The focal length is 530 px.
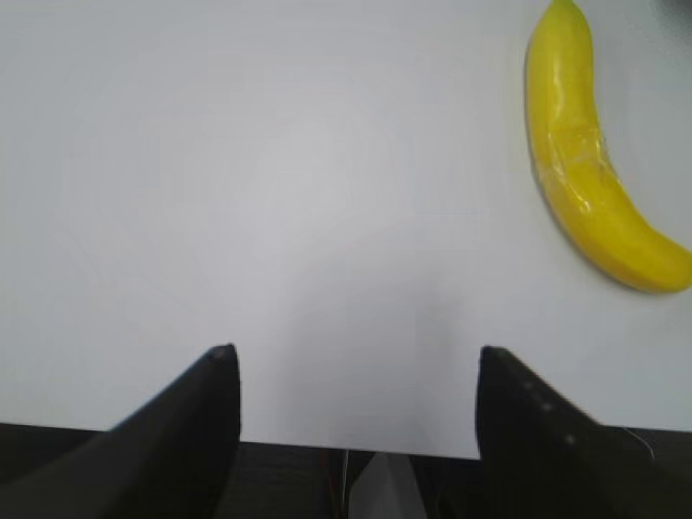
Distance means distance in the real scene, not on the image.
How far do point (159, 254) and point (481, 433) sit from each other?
0.839 ft

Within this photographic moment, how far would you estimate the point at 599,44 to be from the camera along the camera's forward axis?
0.347 m

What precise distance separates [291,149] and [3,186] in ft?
0.571

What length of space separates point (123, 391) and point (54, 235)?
0.103 metres

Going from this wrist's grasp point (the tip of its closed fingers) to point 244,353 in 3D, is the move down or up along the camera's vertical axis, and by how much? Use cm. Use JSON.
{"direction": "down", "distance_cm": 3.3}

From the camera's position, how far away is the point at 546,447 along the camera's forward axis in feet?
0.271

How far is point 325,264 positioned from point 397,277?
45 mm

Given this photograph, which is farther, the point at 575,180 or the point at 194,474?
the point at 575,180

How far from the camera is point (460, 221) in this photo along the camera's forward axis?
0.334 m

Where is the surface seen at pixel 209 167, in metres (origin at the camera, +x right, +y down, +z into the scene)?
(-0.087, -0.048, 0.330)

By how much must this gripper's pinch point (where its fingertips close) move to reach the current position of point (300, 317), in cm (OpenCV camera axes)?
(-3.2, 1.2, 20.4)

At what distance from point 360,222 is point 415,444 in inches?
5.44

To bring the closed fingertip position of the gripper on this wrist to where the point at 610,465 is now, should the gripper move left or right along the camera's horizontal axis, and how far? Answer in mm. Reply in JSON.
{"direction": "right", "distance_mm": 34}

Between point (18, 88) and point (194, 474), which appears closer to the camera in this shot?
point (194, 474)

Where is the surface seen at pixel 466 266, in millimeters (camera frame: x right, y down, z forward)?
(73, 14, 332)

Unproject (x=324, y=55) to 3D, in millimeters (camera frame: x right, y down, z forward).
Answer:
(-16, -121, 340)

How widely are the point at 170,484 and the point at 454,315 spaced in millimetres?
265

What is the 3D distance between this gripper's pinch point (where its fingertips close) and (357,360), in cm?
20.6

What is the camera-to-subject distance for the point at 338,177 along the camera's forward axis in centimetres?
33.4

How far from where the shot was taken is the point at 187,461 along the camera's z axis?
8.8 centimetres

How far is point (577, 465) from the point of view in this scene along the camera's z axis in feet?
0.241

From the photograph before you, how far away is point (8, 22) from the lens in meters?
0.330

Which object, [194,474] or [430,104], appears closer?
[194,474]

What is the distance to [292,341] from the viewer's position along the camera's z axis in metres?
0.322

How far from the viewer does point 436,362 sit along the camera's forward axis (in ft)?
1.065
